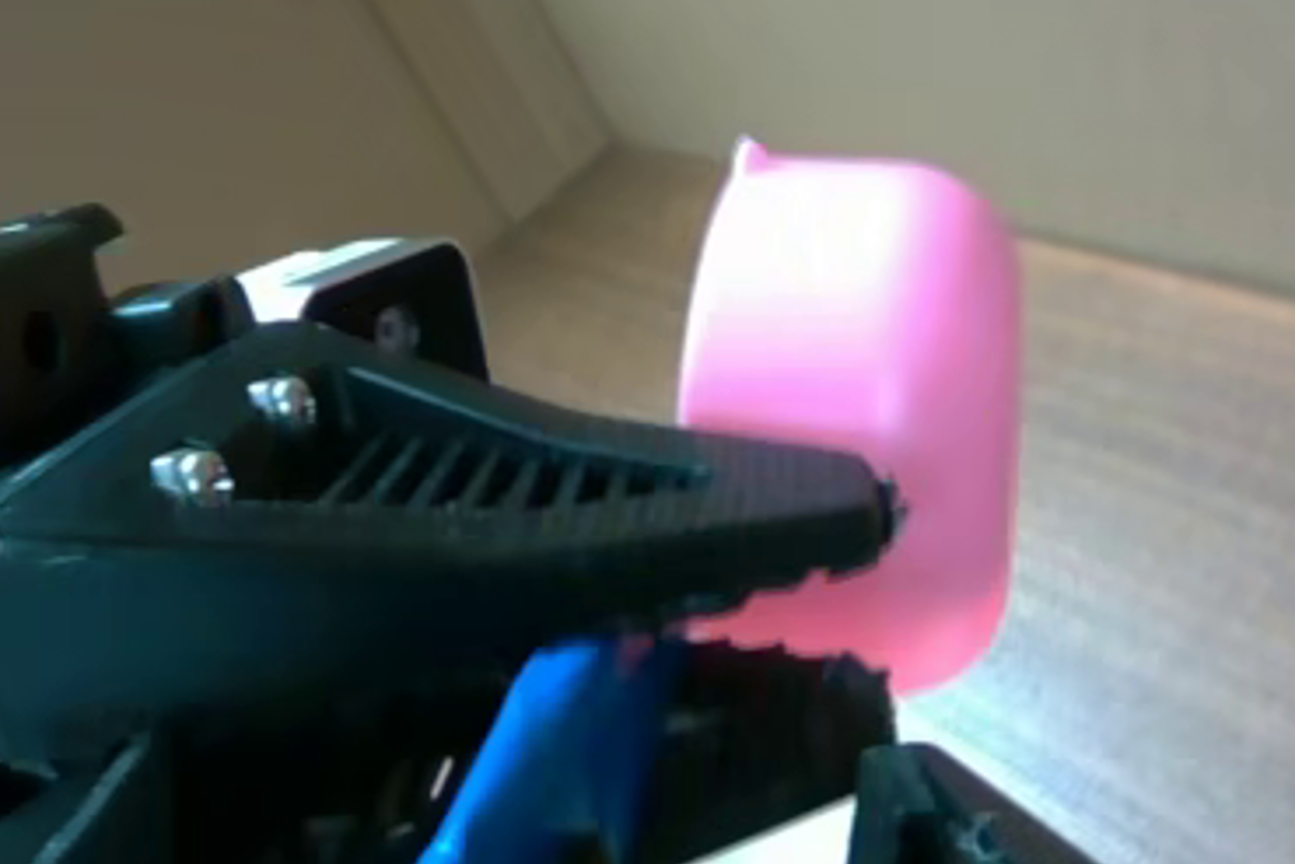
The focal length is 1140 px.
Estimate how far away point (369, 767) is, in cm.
11.8
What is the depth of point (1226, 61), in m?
0.43
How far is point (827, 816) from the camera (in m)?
0.42
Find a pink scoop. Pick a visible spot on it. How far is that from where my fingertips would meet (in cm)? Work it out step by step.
Where the fingertips would meet: at (528, 795), depth ~ 9.5 cm
Pink scoop: at (848, 344), depth ~ 12.0 cm
Ahead = object depth - fingertip depth = 12.0 - 9.5 = 2.5 cm
Right of the fingertips ~ 3.4 cm
Down from the fingertips ~ -3.8 cm
Total distance = sqrt(ahead**2 + right**2 + down**2) = sqrt(2.5**2 + 3.4**2 + (-3.8)**2) = 5.7 cm
